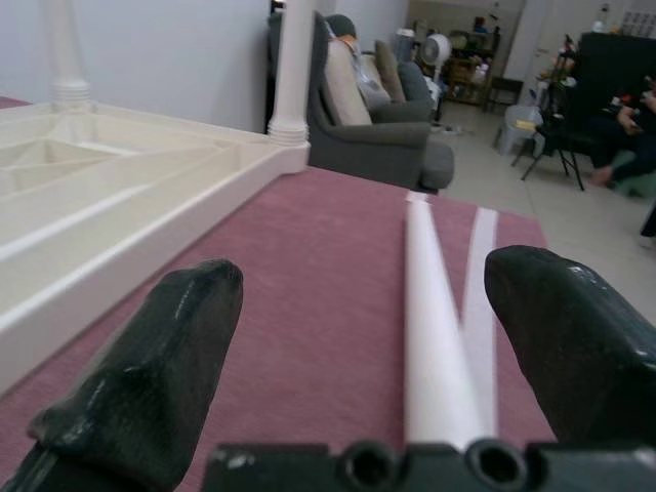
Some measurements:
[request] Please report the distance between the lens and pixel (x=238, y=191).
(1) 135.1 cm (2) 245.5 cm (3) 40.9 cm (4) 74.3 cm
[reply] 3
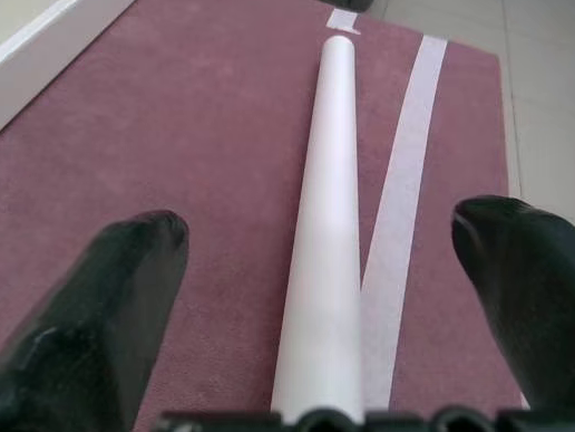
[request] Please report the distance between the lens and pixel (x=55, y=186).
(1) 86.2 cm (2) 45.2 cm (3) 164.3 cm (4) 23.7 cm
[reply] 4
